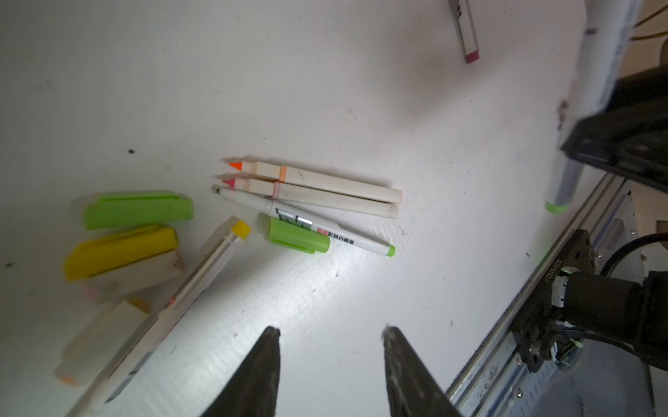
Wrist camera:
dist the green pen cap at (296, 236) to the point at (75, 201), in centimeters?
about 11 cm
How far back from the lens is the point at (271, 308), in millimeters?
about 149 mm
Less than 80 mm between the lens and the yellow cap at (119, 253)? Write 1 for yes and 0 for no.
0
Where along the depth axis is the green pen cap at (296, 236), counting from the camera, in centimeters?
about 15 cm
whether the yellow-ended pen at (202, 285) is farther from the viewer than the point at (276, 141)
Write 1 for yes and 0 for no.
0
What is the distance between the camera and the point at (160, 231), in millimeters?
about 117 mm
